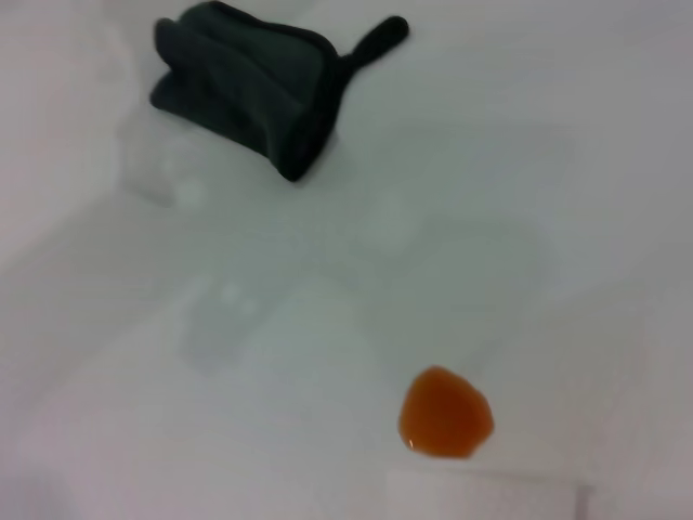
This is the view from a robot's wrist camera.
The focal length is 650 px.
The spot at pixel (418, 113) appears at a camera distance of 37.0 cm.
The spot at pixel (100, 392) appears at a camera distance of 31.7 cm.
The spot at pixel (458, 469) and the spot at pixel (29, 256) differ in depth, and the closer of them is the spot at pixel (458, 469).
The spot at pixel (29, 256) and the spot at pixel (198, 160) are 10.3 cm apart.
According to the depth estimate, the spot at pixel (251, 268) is 33.8 cm from the camera.
